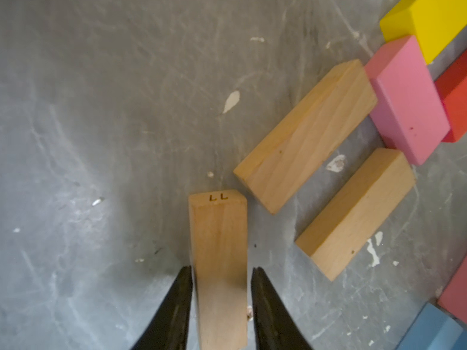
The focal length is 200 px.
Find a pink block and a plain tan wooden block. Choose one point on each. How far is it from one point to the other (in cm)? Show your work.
Pink block: pixel (407, 115), depth ≈ 10.5 cm
Plain tan wooden block: pixel (379, 185), depth ≈ 11.0 cm
Difference across the image ≈ 3.6 cm
Depth difference = 11.0 − 10.5 = 0.5 cm
Total distance = √(difference across the image² + depth difference²) = √(3.6² + 0.5²) = 3.6 cm
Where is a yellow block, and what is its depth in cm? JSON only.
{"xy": [431, 15], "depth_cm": 9.8}
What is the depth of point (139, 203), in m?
0.089
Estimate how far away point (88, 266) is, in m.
0.088
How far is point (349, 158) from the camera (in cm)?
11.9
